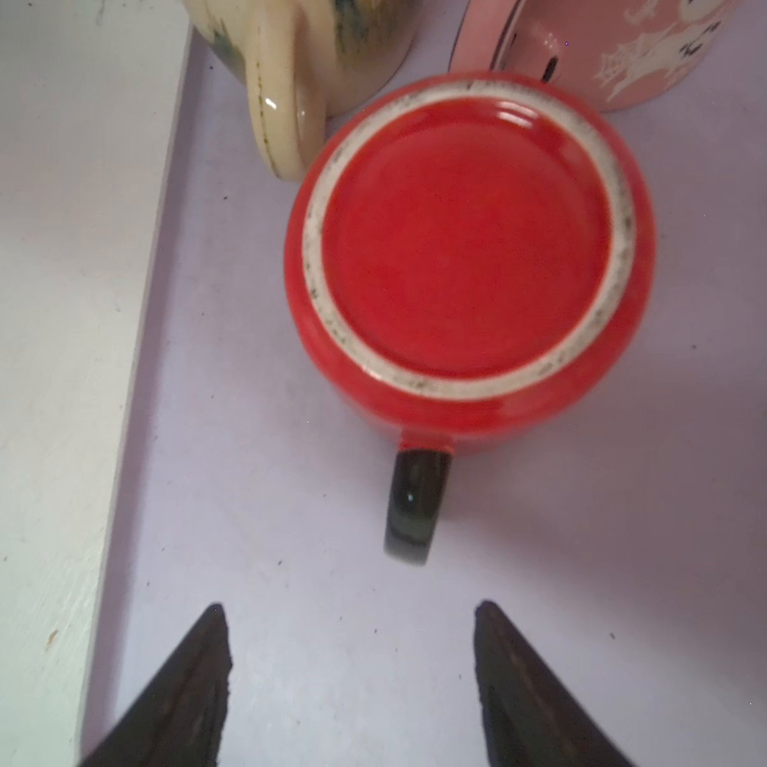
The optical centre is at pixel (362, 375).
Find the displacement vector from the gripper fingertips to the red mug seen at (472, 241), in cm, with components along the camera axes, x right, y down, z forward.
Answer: (3.0, -8.0, 0.2)
